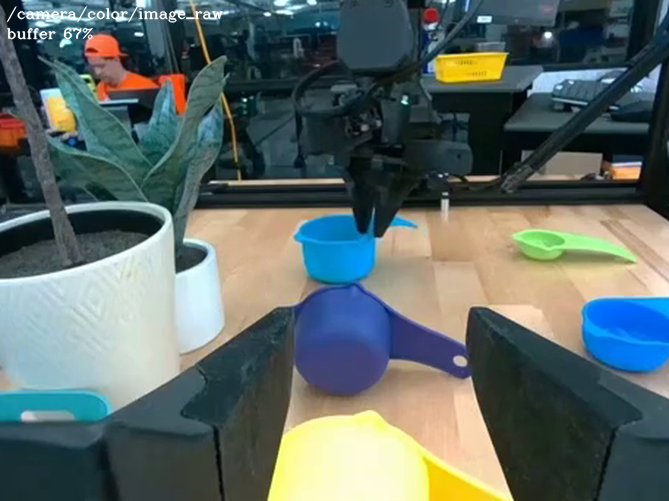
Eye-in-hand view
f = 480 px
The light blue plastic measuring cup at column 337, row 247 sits 39 cm from the gripper's fingertips.
